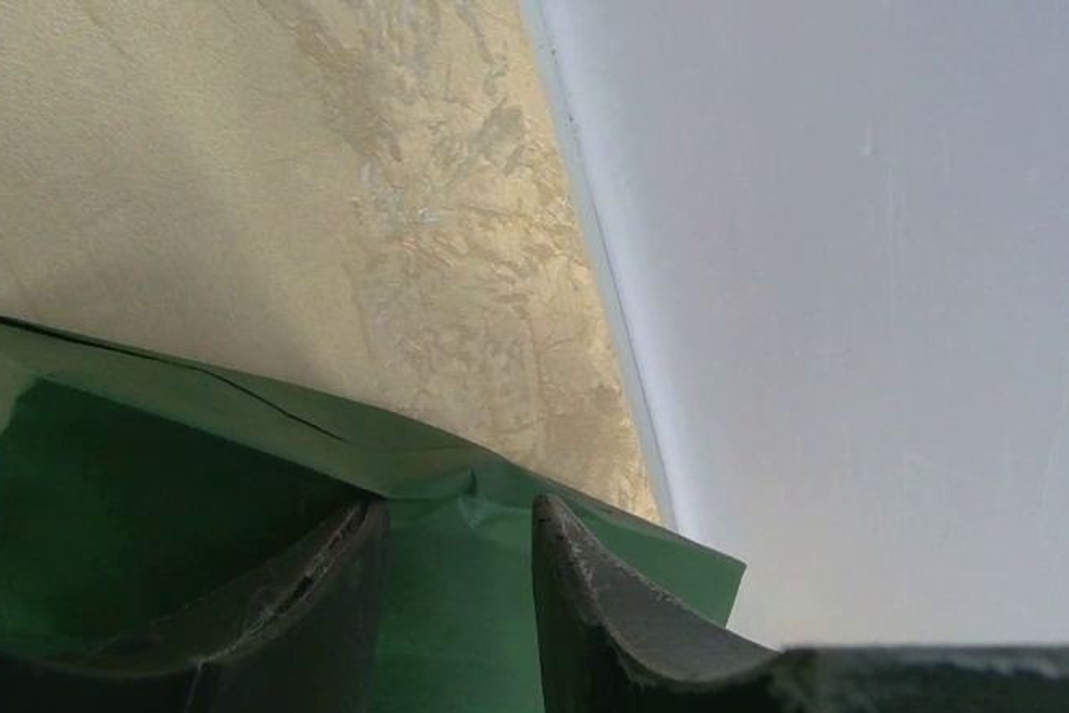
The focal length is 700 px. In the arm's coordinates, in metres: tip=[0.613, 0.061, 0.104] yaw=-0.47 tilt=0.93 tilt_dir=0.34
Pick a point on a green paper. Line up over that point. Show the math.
Green paper: at (113, 470)
Going straight down, the gripper lands at: (419, 489)
Offset right in the image: about -0.059 m
Offset up in the image: about 0.015 m
Image right, in the arm's axes = (cos(yaw), sin(yaw)) = (cos(-0.47), sin(-0.47)) = (0.892, -0.453)
Image up, in the arm's axes = (-sin(yaw), cos(yaw)) = (0.453, 0.892)
Move = offset right * image right + offset up * image up = -0.059 * (0.892, -0.453) + 0.015 * (0.453, 0.892) = (-0.046, 0.040) m
Target = tip + move = (0.613, 0.061) + (-0.046, 0.040) = (0.567, 0.101) m
Distance to move = sqrt((-0.046)^2 + 0.040^2) = 0.061 m
Lined up before the move (within 0.02 m)? 0.061 >= 0.02, so no
